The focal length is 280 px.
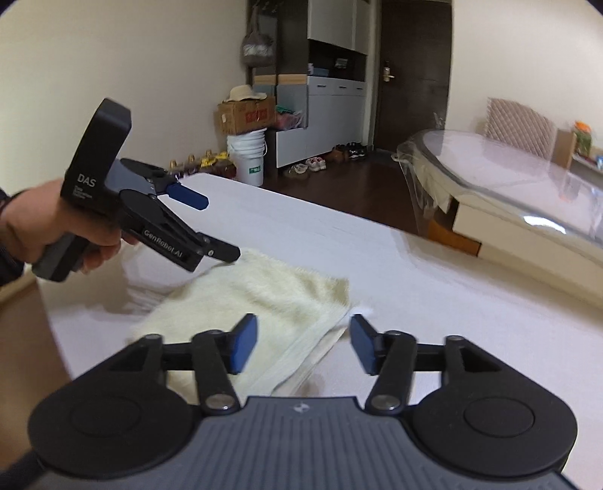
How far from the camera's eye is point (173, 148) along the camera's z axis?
1.728m

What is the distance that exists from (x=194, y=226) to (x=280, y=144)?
197.2cm

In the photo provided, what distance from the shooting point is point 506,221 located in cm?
26.2

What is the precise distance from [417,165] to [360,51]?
3.000m

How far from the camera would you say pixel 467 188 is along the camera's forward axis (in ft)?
0.904

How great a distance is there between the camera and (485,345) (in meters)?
0.200

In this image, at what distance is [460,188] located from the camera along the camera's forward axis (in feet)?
0.924

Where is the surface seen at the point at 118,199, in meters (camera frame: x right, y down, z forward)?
(-0.136, -0.042, 0.172)

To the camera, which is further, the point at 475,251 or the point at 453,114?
the point at 453,114

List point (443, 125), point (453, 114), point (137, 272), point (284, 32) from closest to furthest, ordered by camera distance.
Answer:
point (137, 272) < point (453, 114) < point (284, 32) < point (443, 125)

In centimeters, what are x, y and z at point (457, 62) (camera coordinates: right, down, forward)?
(92.8, -115.5, 116.9)

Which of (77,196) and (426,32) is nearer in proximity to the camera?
(77,196)

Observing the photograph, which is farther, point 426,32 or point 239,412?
point 426,32

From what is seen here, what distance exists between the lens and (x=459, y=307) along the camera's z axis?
24.3cm

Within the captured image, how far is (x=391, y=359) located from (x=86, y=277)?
1.134 feet

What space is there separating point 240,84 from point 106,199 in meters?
2.281

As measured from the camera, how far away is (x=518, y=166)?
16.74 inches

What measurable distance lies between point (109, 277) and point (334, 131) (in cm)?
279.1

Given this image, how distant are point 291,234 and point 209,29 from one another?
2.102 metres

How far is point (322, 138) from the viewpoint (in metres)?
2.553

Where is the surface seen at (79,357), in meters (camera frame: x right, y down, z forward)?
(-0.196, 0.089, 0.175)

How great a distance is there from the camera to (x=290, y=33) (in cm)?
189.1

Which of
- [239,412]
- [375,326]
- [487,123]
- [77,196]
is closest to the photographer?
[239,412]
